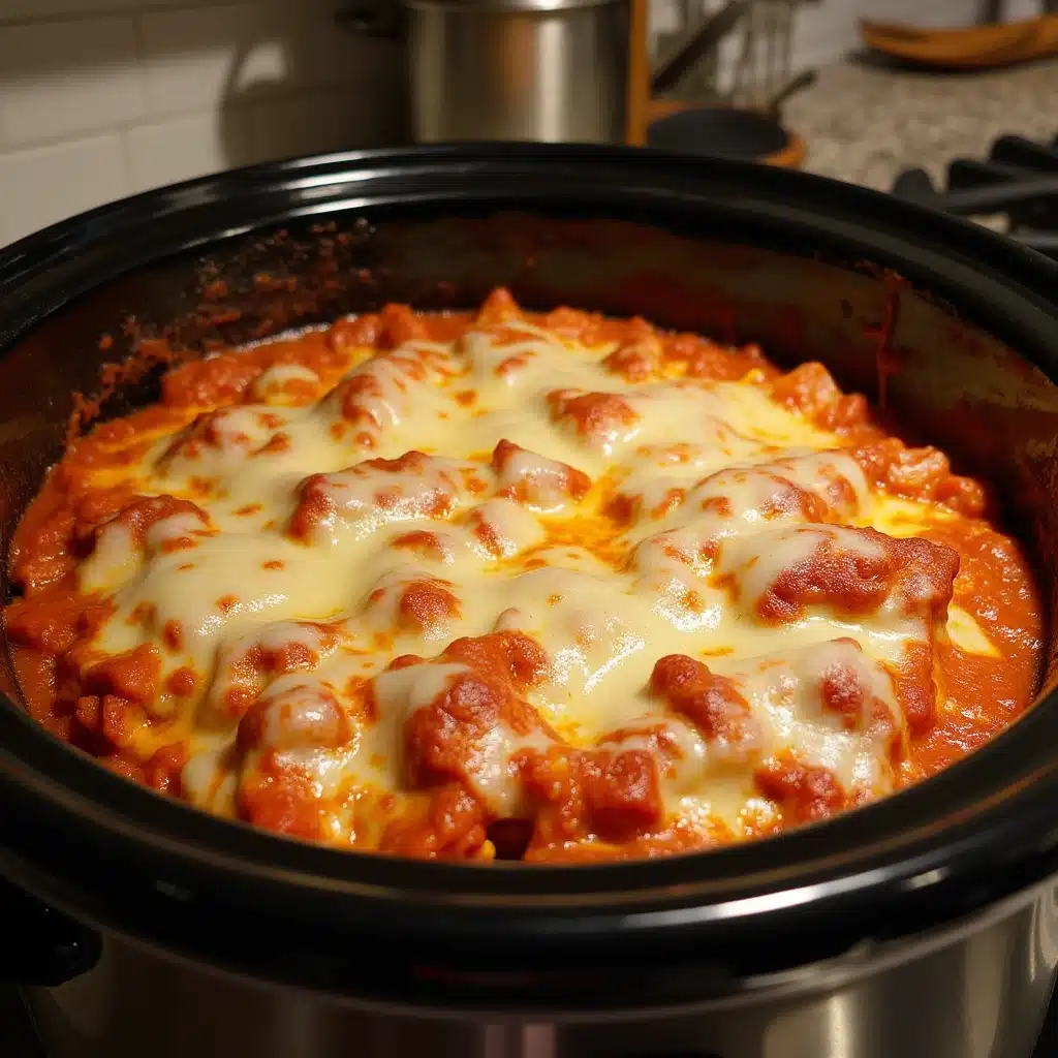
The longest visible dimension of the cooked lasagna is 26.0 cm.
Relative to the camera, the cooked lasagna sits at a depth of 46.8 cm.
